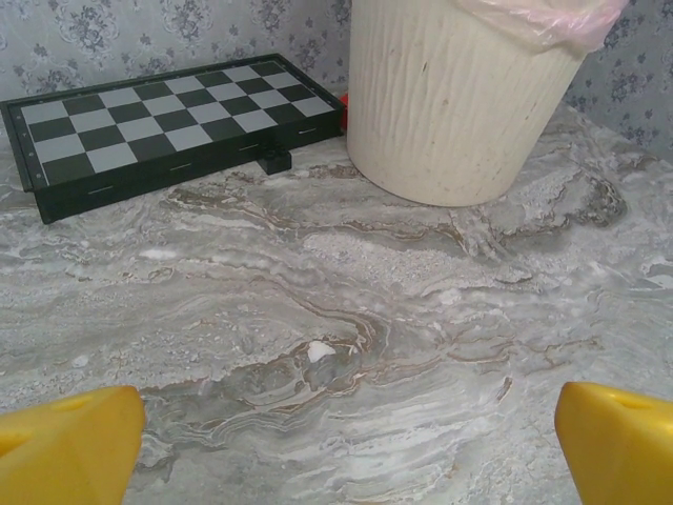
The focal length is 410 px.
- What's the straight distance from the small black block at (274, 160) over to the black-and-white checkerboard at (85, 136) in centimeters? Tell me briefly.
- Somewhere around 19.9 centimetres.
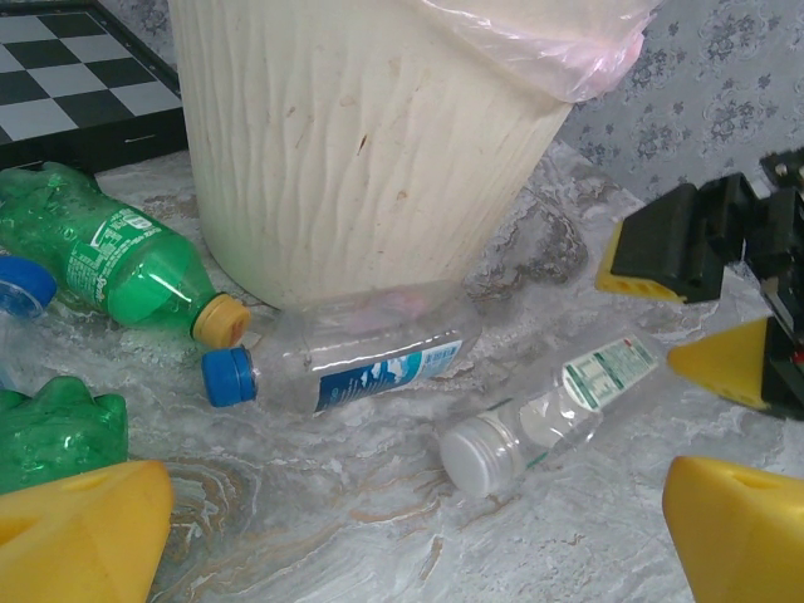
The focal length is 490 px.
- What's the straight distance from the green bottle at (109, 254) over to the blue-capped bottle at (333, 352) in centimeters? Tell me briefly.
- Somewhere around 13.1 centimetres.
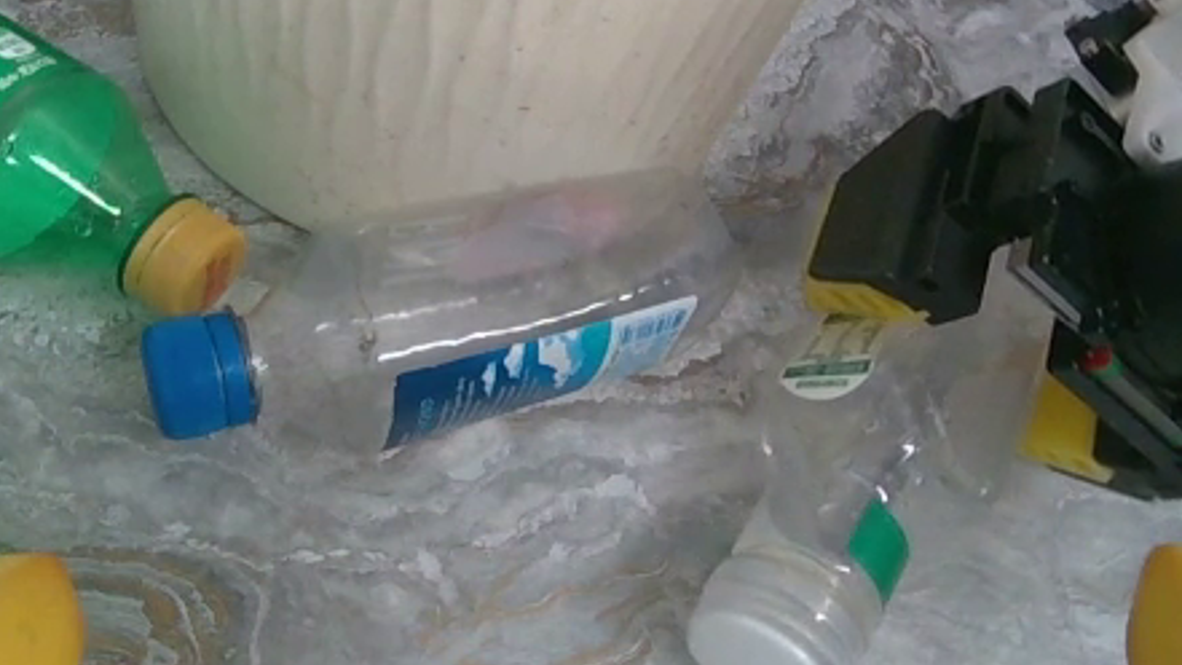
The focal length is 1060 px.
- What's the straight distance from the yellow cap at (186, 256) over to the blue label at (483, 387) in centimeters? Tell me briefly.
- Somewhere around 8.5 centimetres.
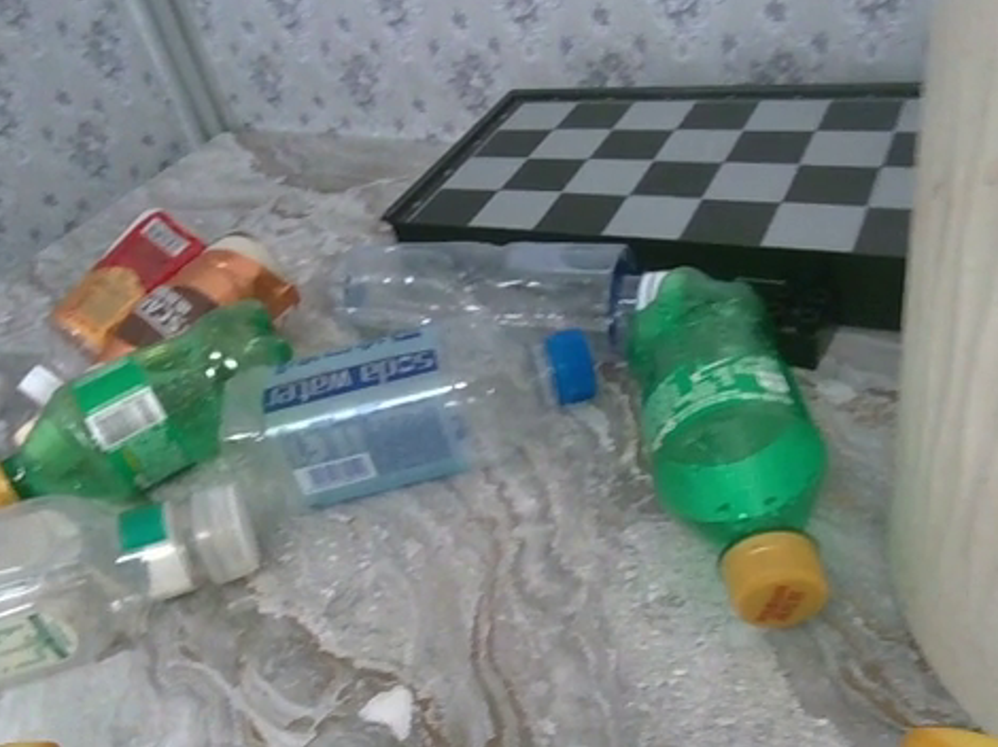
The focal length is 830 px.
- What's the straight distance from the yellow cap at (771, 569) over to the green bottle at (733, 440) in centimeters? Tell me briefly.
- Somewhere around 4.9 centimetres.
